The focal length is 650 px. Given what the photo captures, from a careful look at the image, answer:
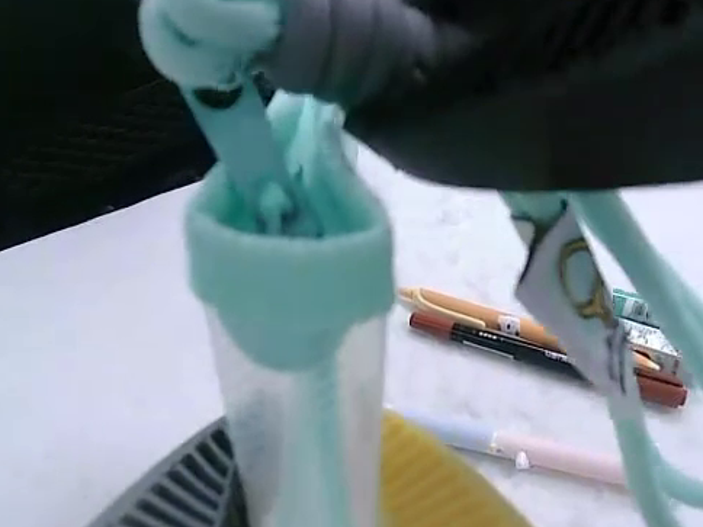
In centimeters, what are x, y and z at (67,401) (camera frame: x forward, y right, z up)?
(36.4, -16.0, -7.8)

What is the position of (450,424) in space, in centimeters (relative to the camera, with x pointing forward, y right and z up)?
(31.1, 4.7, -7.7)

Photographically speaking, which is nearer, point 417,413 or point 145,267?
point 417,413

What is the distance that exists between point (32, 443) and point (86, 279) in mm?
133

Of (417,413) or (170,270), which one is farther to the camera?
(170,270)

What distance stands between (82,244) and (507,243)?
30.2 centimetres

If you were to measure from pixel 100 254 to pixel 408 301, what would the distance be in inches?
9.04

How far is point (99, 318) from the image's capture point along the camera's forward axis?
0.41m

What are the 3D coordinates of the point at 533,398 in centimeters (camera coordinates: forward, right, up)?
(31.7, 8.8, -6.5)

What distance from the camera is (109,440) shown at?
1.110 ft

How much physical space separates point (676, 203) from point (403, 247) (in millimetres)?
168

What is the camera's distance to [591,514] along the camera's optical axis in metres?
0.27

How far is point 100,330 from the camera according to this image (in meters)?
0.41

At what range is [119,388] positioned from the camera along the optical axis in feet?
1.20

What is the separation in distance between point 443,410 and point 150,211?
0.944ft

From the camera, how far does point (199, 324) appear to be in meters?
0.40

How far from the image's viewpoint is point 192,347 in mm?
381

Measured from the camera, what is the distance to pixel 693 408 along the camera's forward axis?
0.992 feet

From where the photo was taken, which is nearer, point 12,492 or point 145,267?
point 12,492

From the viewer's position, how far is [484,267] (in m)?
0.39

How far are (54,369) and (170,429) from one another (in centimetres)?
9.9
